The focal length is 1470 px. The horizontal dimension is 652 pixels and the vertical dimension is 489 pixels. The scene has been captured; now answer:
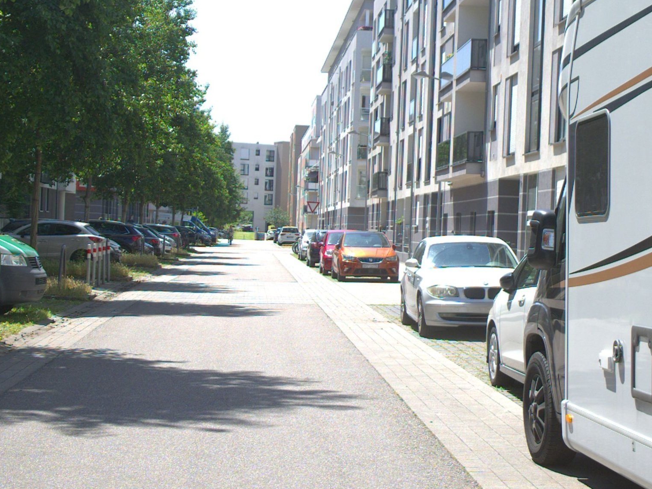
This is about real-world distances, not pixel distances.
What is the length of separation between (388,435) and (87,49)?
782 inches

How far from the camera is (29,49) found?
28.7 m

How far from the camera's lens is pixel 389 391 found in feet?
44.7

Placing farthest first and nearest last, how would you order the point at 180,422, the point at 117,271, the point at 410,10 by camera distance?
the point at 410,10, the point at 117,271, the point at 180,422

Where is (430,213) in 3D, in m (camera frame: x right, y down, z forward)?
(4.57, -1.37, 64.34)

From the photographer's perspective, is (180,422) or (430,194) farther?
(430,194)

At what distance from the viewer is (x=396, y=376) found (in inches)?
591

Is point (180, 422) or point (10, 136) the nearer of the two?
point (180, 422)

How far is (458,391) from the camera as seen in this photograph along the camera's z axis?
1383cm

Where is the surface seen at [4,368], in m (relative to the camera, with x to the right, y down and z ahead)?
(-3.36, 1.29, 15.42)

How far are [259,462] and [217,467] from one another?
332mm

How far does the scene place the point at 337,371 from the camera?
1537 cm

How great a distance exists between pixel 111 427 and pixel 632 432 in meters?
5.07

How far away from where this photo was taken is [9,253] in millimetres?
21938

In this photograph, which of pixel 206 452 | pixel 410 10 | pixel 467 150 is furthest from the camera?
pixel 410 10

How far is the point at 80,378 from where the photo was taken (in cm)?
1432

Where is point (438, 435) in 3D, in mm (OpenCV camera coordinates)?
(819, 1383, 10725)

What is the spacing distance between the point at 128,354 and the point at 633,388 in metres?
10.9

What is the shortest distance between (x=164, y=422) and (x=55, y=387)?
262 centimetres

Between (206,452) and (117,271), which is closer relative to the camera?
(206,452)

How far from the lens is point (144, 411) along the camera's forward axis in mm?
12019

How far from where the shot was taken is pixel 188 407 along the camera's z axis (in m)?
12.3

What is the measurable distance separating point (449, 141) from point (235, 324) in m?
36.8
